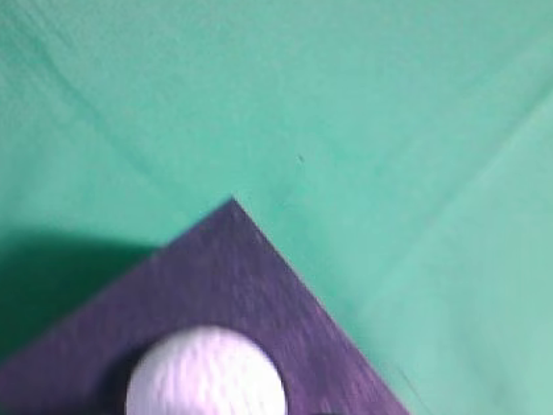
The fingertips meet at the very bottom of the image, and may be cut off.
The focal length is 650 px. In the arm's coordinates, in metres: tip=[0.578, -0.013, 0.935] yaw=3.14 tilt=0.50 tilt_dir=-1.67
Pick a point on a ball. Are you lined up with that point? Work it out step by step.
Ball: pixel (205, 405)
Going straight down, the gripper lands at: (199, 394)
Offset right in the picture: about 0.001 m
Offset up in the picture: about -0.003 m
Picture right, in the arm's axes = (cos(yaw), sin(yaw)) = (cos(3.14), sin(3.14)) = (-1.000, 0.002)
Picture up, in the arm's axes = (-sin(yaw), cos(yaw)) = (-0.002, -1.000)
Move = offset right * picture right + offset up * picture up = 0.001 * (-1.000, 0.002) + (-0.003) * (-0.002, -1.000) = (-0.001, 0.003) m
Target = tip + move = (0.578, -0.013) + (-0.001, 0.003) = (0.577, -0.010) m
Distance to move = sqrt((-0.001)^2 + 0.003^2) = 0.003 m
Lined up (within 0.02 m)? 0.003 < 0.02, so yes
